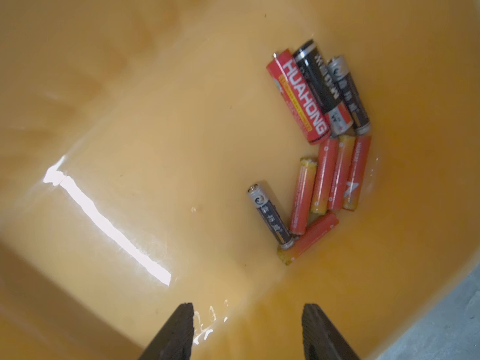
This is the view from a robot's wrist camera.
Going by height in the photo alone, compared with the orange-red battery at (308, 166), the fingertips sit lower.
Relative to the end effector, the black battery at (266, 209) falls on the right.
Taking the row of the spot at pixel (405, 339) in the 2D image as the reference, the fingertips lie above it.
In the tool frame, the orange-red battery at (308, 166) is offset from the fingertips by 0.035 metres to the right, 0.039 metres up and 0.060 metres forward.
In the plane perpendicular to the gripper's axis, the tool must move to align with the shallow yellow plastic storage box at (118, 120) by 0.069 metres to the left and 0.065 metres up.
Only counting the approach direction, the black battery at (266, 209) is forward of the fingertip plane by 0.052 metres.
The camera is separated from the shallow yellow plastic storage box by 0.117 metres.
